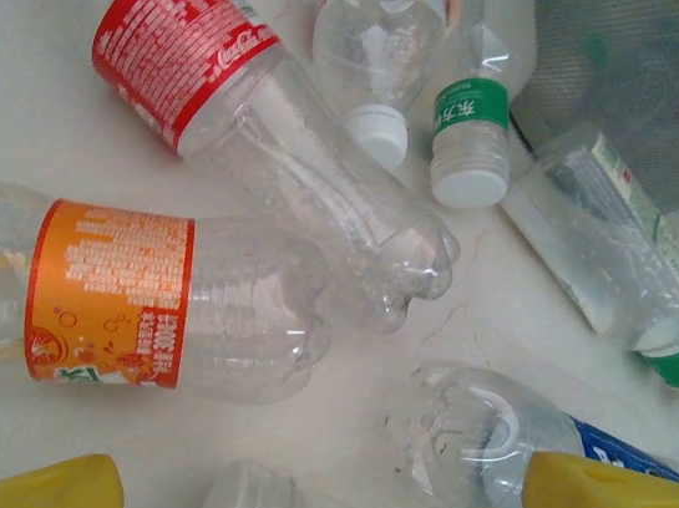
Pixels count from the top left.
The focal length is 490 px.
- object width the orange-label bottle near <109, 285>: 4.0 centimetres
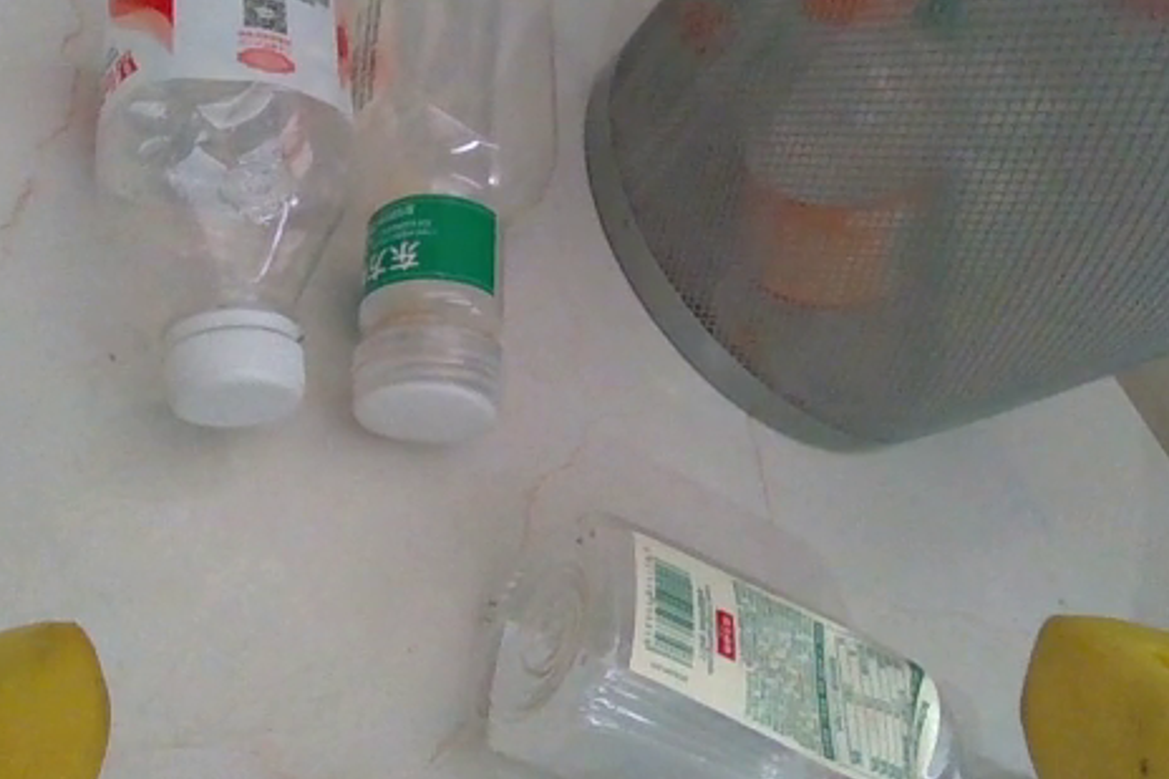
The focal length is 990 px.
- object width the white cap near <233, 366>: 3.1 centimetres
